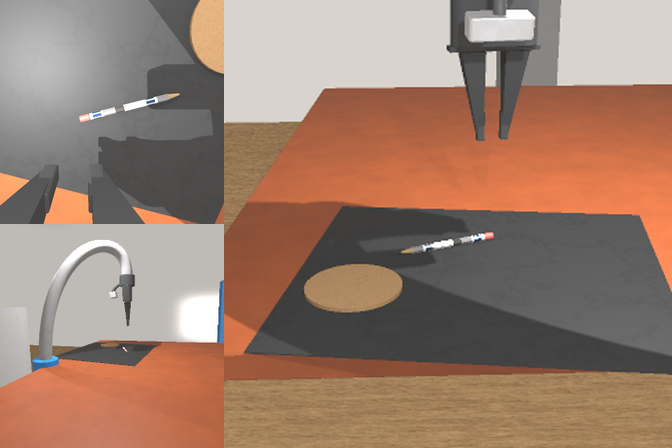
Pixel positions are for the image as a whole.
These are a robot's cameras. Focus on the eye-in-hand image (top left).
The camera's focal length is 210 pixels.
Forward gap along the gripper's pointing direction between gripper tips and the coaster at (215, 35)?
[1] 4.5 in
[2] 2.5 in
1
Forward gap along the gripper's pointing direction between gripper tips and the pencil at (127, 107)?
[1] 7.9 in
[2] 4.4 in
2
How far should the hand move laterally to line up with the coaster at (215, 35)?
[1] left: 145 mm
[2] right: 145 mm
2
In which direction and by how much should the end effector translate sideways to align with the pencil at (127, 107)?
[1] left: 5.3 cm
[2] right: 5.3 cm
2
